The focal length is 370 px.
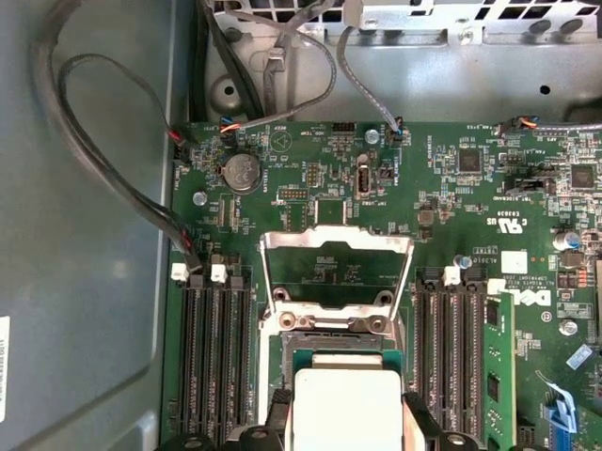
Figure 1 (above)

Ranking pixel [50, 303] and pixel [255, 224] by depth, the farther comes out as pixel [255, 224].
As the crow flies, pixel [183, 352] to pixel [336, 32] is 199 millimetres.
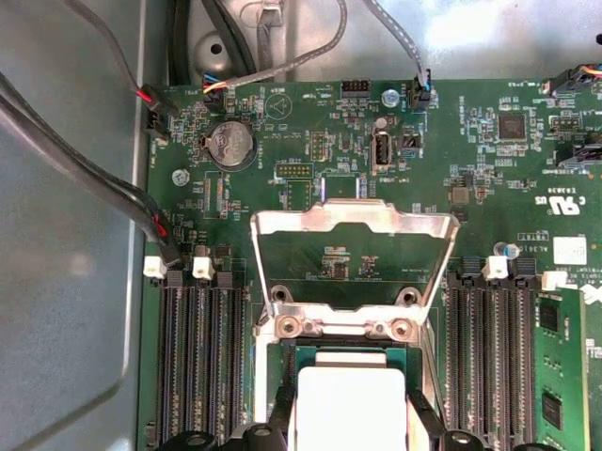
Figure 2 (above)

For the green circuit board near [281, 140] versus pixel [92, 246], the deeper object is the green circuit board near [281, 140].
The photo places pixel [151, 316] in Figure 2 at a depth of 164 millimetres.
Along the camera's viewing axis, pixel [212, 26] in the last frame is 184 millimetres out.
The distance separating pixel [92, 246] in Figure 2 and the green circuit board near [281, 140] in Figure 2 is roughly 86 millimetres.
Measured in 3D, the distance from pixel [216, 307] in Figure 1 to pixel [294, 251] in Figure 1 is 50 millimetres.
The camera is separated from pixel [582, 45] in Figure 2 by 175 millimetres.
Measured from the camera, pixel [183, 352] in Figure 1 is 195 millimetres away.
